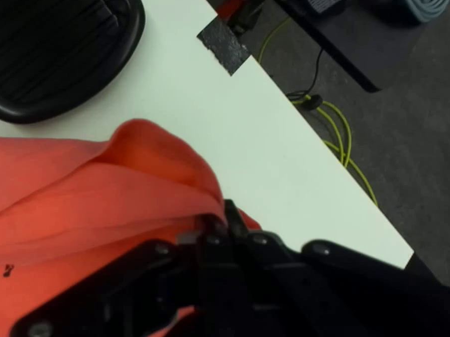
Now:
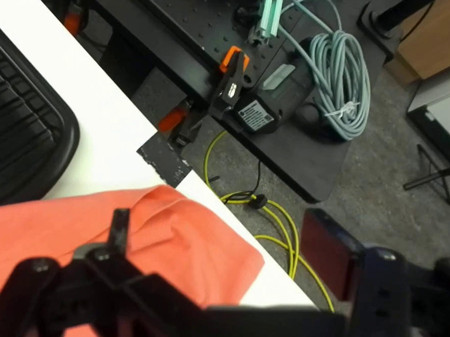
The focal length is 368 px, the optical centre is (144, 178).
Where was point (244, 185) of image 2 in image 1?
[299, 84]
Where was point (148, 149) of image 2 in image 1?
[209, 34]
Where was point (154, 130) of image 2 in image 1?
[215, 14]
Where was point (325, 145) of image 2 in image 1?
[396, 29]
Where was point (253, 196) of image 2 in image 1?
[307, 97]
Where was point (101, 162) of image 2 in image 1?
[164, 47]
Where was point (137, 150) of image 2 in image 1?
[198, 35]
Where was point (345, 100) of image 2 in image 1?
out of view
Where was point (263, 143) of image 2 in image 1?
[328, 27]
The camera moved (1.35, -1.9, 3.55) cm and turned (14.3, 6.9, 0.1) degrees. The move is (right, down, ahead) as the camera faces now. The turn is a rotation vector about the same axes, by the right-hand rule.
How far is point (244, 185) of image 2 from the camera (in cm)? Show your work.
Same point in image 1: (299, 84)
Lens distortion: small
Corrected for the turn = (299, 84) rotated by (-14.3, -6.9, -0.1) degrees = (245, 180)
Parallax in y = 180 - 185 = -5 px, too small to triangulate
Estimated depth ~ 131.6 cm
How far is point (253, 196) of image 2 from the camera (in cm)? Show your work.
Same point in image 1: (307, 97)
Lens distortion: small
Corrected for the turn = (307, 97) rotated by (-14.3, -6.9, -0.1) degrees = (253, 191)
Parallax in y = 191 - 196 = -5 px, too small to triangulate
Estimated depth ~ 129.3 cm
